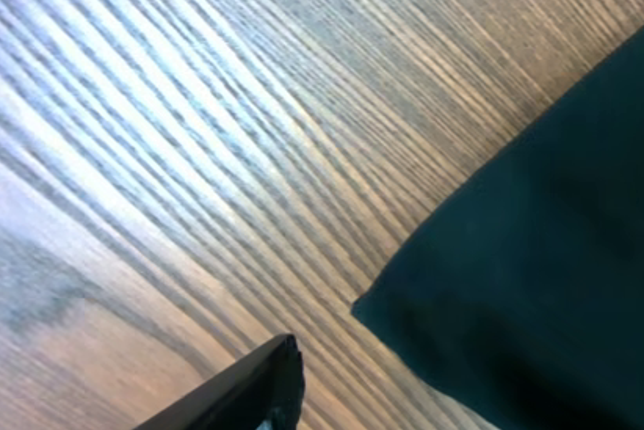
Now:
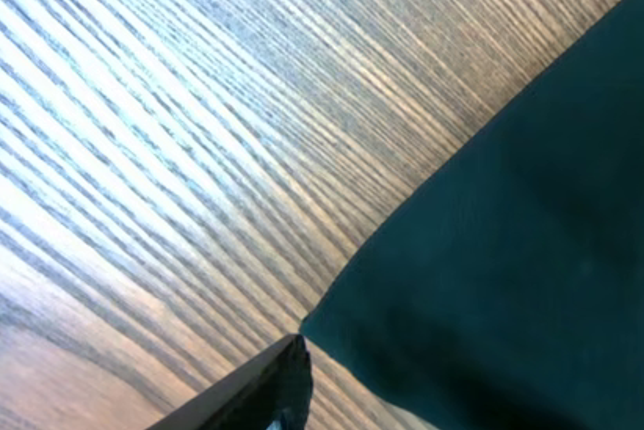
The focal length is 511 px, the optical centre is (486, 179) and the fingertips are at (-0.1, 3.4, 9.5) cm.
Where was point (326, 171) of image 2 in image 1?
[385, 159]
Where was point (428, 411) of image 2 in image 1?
[475, 403]
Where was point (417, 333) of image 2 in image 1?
[464, 326]
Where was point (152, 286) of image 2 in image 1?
[212, 266]
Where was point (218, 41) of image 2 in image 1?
[285, 28]
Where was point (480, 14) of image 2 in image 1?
[545, 4]
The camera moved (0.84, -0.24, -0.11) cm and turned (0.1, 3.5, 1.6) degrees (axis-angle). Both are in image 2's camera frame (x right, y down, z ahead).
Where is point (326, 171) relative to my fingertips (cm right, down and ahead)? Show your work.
Match in image 1: (385, 159)
Lens distortion: small
Without the rotation = (385, 159) rotated by (-0.1, -3.5, -1.6) degrees = (352, 163)
Parallax in x = 352 − 326 = 26 px
Pixels from centre = 352 − 486 = -134 px
Depth = (focal length × move right − pixels from centre × move ahead) ÷ parallax = (511 × 0.84 − (-134) × (-0.11)) ÷ 26 = (429.24 − 14.74) ÷ 26 = 414.5 ÷ 26 = 15.9 cm
Right of the camera = (x − centre x) × depth ÷ focal length = (326 − 486) × 15.9 ÷ 511 = -5.0 cm
Down from the camera = (y − centre y) × depth ÷ focal length = (171 − 179) × 15.9 ÷ 511 = -0.2 cm
From the fingertips = (right, down, depth) − fingertips = (-5.0, -0.2, 15.9) − (-0.1, 3.4, 9.5) = (-4.9, -3.6, 6.4) cm
Would closing now pinch that exact spot? no
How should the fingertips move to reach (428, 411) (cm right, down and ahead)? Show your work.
Match in image 1: (475, 403)
Lens distortion: small
Without the rotation = (475, 403) rotated by (-0.1, -3.5, -1.6) degrees = (450, 405)
Parallax in x = 450 − 428 = 22 px
Pixels from centre = 450 − 486 = -36 px
Depth = (focal length × move right − pixels from centre × move ahead) ÷ parallax = (511 × 0.84 − (-36) × (-0.11)) ÷ 22 = (429.24 − 3.96) ÷ 22 = 425.28 ÷ 22 = 19.3 cm
Right of the camera = (x − centre x) × depth ÷ focal length = (428 − 486) × 19.3 ÷ 511 = -2.2 cm
Down from the camera = (y − centre y) × depth ÷ focal length = (411 − 179) × 19.3 ÷ 511 = 8.8 cm
From the fingertips = (right, down, depth) − fingertips = (-2.2, 8.8, 19.3) − (-0.1, 3.4, 9.5) = (-2.1, 5.4, 9.8) cm
Would closing now pinch that exact spot? no
